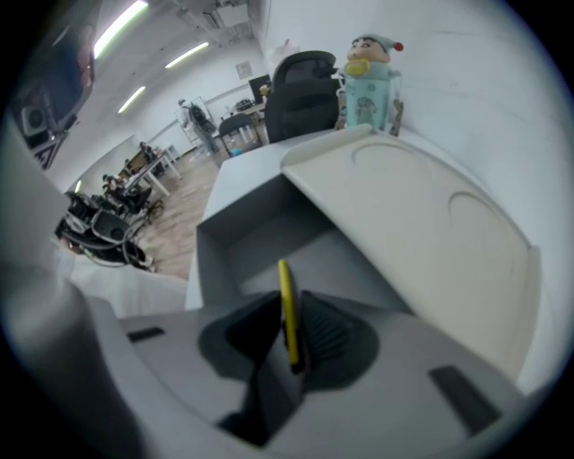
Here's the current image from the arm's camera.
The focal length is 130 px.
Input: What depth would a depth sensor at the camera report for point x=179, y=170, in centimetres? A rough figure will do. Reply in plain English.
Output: Roughly 311 cm.
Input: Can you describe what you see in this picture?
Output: My gripper is holding a thin yellow object over an open grey box with a cream lid on a white table, with a teal cartoon-figure cup behind it and an office with chairs and desks in the background.
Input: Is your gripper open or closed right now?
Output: Closed on a thin yellow object.
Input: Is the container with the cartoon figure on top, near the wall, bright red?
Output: No, the container with the cartoon figure on top is a light teal colour.
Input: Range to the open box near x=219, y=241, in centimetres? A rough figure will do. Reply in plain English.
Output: I'd say 15 cm.
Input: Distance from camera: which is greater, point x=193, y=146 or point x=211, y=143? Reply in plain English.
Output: Probably point x=193, y=146.
